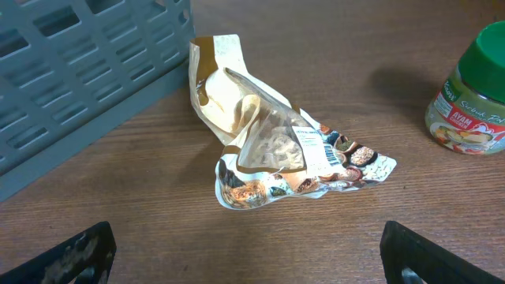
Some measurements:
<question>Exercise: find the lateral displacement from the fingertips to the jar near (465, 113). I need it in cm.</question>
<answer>right: 16.3</answer>
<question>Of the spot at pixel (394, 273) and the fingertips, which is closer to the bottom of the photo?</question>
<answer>the spot at pixel (394, 273)</answer>
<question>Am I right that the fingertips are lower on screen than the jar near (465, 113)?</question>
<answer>yes</answer>
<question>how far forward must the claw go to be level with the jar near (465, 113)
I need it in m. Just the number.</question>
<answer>0.113</answer>
